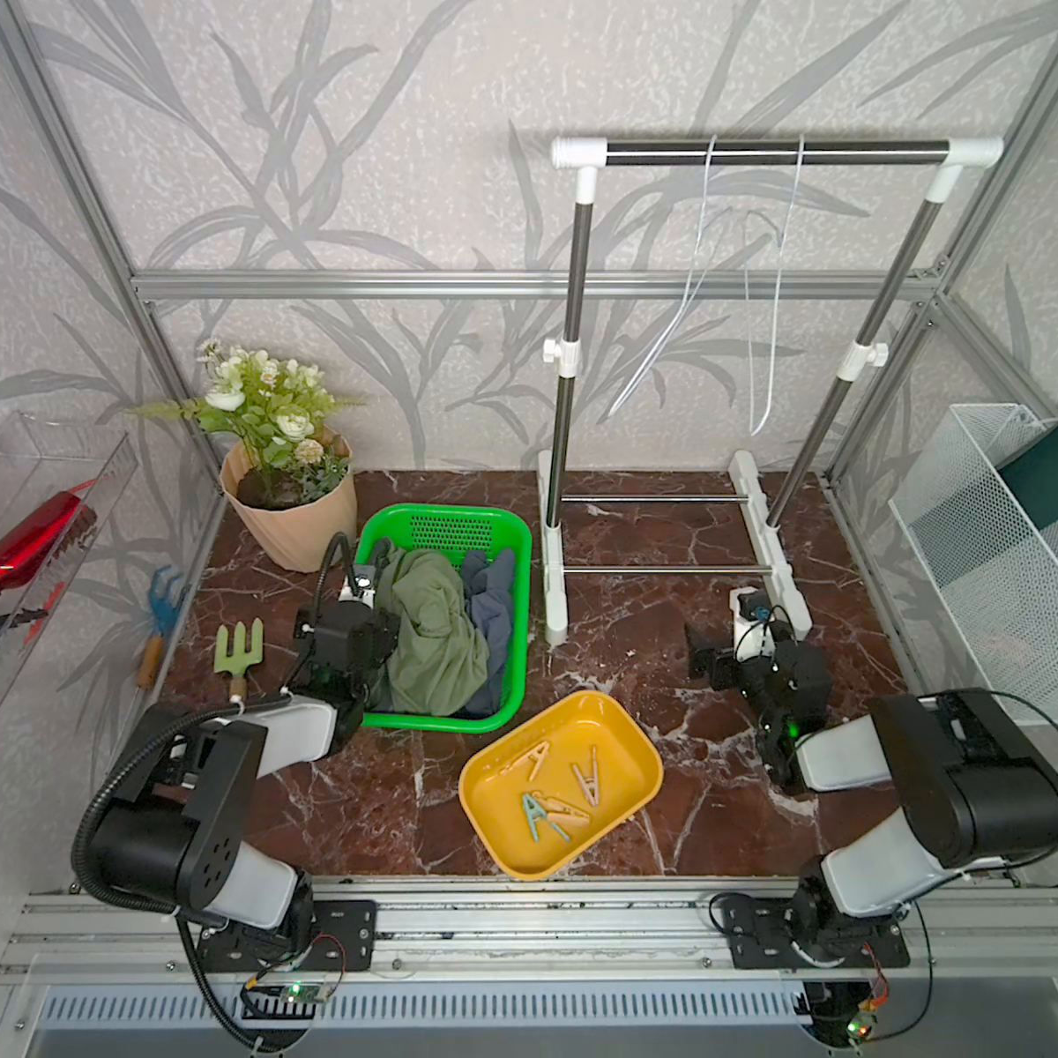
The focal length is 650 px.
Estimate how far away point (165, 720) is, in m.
0.492
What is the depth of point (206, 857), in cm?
44.1
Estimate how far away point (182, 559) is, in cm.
116.3
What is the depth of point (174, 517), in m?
1.135
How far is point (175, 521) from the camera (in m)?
1.142
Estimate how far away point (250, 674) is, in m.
0.969
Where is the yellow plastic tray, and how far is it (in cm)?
(562, 775), 86.4 cm
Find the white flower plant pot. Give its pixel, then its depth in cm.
(287, 465), 99.5 cm
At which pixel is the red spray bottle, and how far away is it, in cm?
(39, 540), 67.8 cm
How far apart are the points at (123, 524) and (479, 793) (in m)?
0.662
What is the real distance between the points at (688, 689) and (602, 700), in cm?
16.8
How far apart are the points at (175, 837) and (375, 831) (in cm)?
42.7
